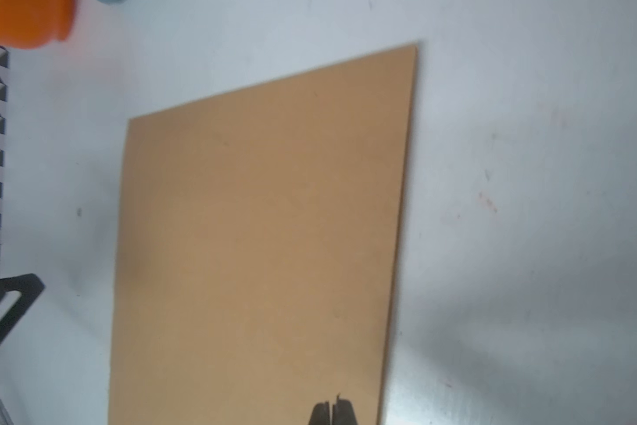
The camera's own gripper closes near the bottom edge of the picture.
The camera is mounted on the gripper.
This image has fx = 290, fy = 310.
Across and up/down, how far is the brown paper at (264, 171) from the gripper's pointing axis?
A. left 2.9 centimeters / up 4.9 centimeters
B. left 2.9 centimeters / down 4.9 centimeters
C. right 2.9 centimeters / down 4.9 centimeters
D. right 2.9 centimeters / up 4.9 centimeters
A. left 2.9 centimeters / up 4.9 centimeters

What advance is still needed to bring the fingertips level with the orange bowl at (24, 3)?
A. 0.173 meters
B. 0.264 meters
B. 0.264 meters

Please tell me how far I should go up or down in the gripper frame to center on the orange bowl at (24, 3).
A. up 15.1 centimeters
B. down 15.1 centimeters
A. up 15.1 centimeters

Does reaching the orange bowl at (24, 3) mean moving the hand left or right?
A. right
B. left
B. left

